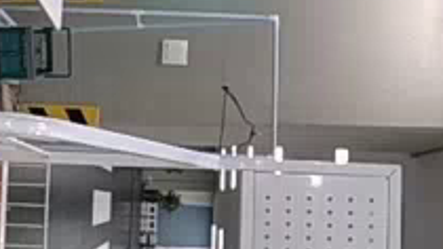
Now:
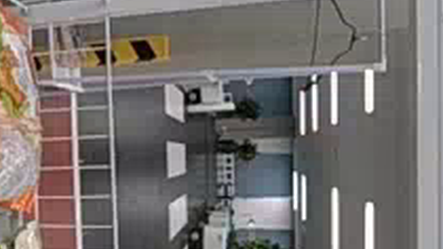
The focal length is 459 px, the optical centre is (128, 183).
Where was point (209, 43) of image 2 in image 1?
[136, 118]
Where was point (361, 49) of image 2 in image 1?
[258, 142]
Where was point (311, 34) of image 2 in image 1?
[222, 120]
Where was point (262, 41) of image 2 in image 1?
[181, 121]
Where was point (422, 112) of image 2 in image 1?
out of view
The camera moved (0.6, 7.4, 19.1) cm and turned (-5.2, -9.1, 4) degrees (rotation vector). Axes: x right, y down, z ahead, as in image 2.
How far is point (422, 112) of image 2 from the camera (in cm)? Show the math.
Match in image 1: out of view, so can't triangulate
Estimated depth ≈ 34.5 cm
